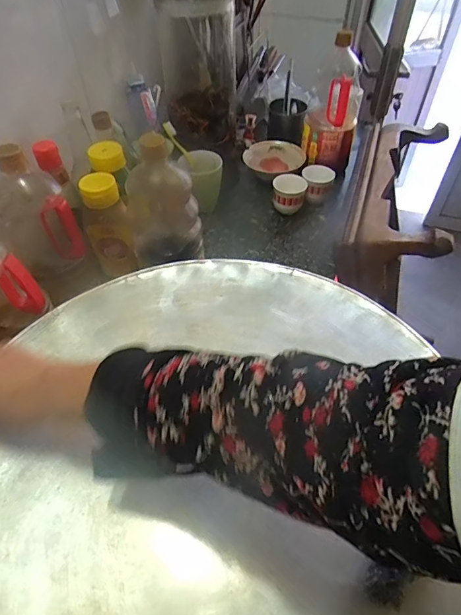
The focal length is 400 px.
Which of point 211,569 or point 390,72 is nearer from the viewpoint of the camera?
point 211,569

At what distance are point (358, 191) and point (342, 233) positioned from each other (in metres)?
0.188

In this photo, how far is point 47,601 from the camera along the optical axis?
0.338 metres

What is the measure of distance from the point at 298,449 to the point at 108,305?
401mm

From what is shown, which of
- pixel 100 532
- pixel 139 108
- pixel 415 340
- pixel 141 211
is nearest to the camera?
pixel 100 532

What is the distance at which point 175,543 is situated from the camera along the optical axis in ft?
1.199

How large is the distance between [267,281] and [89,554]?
1.248 feet

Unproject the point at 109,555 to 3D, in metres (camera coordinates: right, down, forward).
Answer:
(-0.108, 0.220, 0.360)

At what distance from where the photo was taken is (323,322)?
1.724ft

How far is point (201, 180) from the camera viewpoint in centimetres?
88.1

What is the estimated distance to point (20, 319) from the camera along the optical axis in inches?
21.94

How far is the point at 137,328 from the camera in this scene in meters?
0.525

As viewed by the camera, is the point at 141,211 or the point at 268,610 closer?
the point at 268,610

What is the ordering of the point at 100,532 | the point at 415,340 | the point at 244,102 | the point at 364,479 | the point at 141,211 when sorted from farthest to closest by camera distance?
the point at 244,102, the point at 141,211, the point at 415,340, the point at 100,532, the point at 364,479

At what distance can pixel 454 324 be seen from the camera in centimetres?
156.8

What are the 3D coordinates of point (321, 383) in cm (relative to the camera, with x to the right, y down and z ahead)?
(5.2, 4.4, 23.2)

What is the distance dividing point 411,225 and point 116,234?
2.418 meters

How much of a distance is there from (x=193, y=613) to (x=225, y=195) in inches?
31.80

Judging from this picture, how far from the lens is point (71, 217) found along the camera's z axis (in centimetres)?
57.6

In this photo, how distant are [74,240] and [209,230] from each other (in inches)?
13.52

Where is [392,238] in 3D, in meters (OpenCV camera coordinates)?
(0.292, -0.125, 0.718)

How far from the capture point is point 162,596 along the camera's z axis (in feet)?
1.118

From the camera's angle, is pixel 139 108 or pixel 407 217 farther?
pixel 407 217
